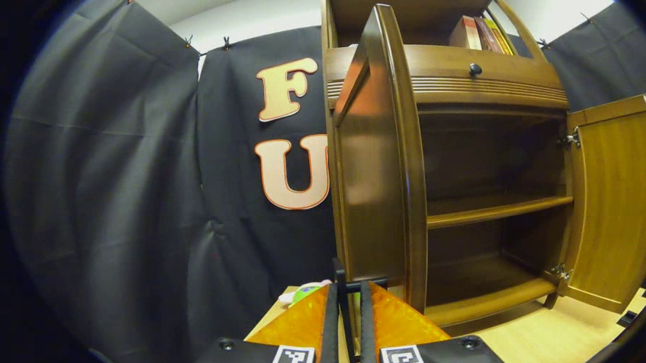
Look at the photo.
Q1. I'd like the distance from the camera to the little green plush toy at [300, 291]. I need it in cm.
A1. 63.2 cm

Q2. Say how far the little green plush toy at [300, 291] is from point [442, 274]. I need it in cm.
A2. 45.5 cm

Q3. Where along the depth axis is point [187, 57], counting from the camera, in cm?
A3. 82.2 cm

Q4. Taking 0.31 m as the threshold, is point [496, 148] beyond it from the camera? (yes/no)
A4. Yes

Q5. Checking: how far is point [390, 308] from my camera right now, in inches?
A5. 3.8 in

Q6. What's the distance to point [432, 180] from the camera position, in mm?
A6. 663 mm

